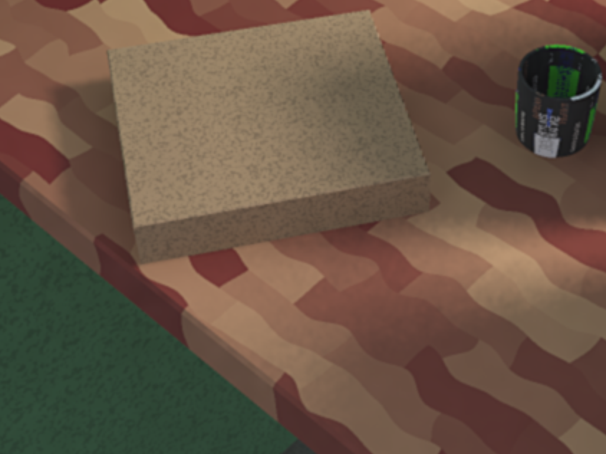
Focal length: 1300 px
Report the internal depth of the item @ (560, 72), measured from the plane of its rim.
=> Approximately 0.038 metres
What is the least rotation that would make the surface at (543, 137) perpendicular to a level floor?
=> Approximately 3 degrees
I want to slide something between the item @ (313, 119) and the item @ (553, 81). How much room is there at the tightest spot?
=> Approximately 0.056 metres
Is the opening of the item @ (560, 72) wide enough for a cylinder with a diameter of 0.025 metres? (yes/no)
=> Yes
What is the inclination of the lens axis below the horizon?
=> Approximately 48 degrees
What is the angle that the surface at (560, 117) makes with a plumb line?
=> Approximately 1 degree
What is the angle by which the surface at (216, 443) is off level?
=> Approximately 90 degrees
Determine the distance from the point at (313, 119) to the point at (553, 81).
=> Approximately 0.129 metres
